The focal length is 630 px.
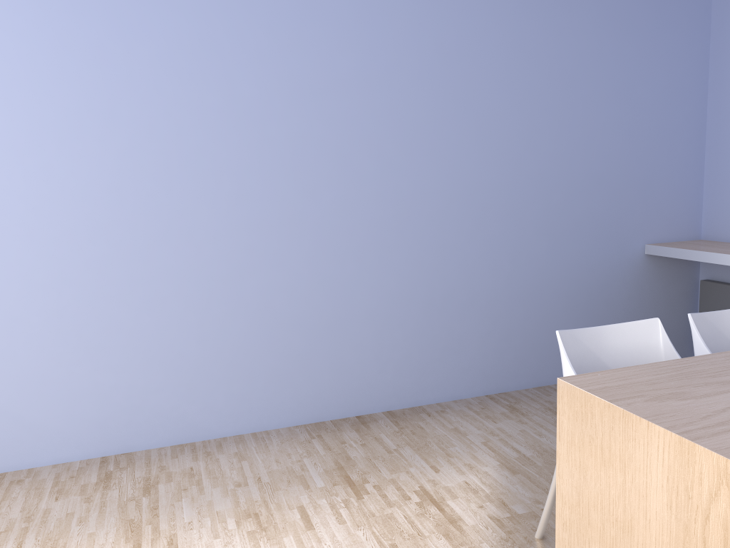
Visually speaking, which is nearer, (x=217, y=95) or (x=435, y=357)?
(x=217, y=95)

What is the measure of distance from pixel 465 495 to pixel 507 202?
1.76 metres

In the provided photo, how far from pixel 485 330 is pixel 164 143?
2068mm

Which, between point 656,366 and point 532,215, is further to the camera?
point 532,215

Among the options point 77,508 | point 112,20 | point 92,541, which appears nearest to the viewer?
point 92,541

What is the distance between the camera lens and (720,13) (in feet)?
12.9

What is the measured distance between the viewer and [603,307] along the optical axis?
403 cm

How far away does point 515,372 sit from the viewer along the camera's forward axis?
3878mm

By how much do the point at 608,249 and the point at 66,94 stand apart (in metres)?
3.16

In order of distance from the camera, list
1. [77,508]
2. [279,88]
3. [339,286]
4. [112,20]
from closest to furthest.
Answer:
[77,508] → [112,20] → [279,88] → [339,286]

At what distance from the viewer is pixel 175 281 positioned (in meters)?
3.16

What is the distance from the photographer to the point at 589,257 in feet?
12.9

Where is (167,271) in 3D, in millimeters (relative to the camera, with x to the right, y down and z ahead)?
(-979, -12, 3140)

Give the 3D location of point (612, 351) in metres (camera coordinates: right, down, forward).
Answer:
(0.90, 0.28, 2.29)

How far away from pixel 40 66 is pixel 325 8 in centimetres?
138

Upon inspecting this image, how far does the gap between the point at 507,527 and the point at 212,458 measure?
146 centimetres

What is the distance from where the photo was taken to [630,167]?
395cm

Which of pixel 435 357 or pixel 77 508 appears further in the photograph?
pixel 435 357

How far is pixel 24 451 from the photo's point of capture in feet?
9.96

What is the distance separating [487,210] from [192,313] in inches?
68.8

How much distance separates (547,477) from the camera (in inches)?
110

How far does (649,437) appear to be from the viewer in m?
1.55

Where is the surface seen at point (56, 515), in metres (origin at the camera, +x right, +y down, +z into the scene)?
(-1.27, 1.00, 2.61)
